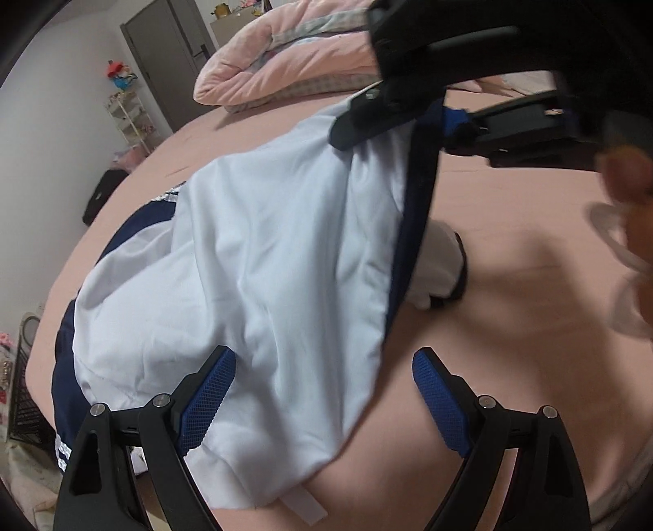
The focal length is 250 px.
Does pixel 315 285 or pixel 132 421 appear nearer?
pixel 132 421

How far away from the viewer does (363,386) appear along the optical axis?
0.392 feet

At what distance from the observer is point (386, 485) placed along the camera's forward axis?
0.332 ft

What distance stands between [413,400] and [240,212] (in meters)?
0.15

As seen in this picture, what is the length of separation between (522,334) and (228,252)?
0.19 m

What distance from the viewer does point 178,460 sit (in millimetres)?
42

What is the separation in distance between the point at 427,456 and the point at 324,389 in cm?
7.5

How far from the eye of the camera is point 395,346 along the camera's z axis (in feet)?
0.50

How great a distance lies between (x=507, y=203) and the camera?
0.20 m

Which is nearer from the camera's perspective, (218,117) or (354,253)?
(354,253)

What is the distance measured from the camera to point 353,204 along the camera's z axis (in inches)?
4.23

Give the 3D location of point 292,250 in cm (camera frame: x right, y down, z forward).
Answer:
(-1.3, -1.2, 11.1)

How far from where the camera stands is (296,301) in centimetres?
10.9

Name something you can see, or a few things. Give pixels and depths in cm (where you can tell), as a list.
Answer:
- pink bed sheet (510, 245): 17.2 cm
- white shirt (253, 262): 12.1 cm
- black basket (25, 388)
- pink quilt (286, 61)
- short sleeve (441, 266): 14.9 cm

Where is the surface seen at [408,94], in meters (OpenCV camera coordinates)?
(0.029, -0.063, 0.065)

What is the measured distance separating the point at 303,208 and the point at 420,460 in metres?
0.15

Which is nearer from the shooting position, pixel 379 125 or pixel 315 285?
pixel 379 125

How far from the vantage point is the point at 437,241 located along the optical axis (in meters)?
0.15
